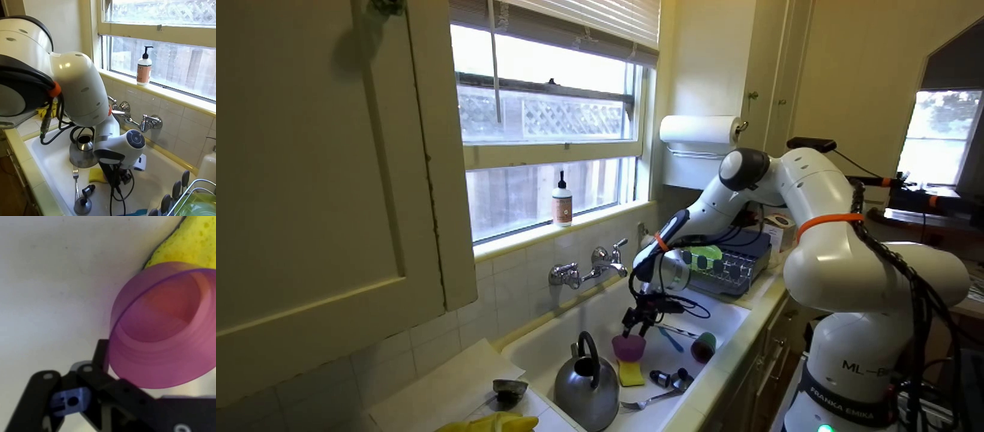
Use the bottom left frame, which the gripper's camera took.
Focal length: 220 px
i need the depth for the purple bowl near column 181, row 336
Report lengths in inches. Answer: Roughly 8.3 inches.
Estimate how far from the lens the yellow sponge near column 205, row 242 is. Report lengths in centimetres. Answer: Roughly 18.7 centimetres.
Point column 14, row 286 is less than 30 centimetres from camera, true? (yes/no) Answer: Yes.
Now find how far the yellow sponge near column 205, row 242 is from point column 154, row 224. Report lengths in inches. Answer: Roughly 1.9 inches.
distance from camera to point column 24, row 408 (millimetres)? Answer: Roughly 89 millimetres.
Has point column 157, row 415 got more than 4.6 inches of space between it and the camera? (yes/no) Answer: No.
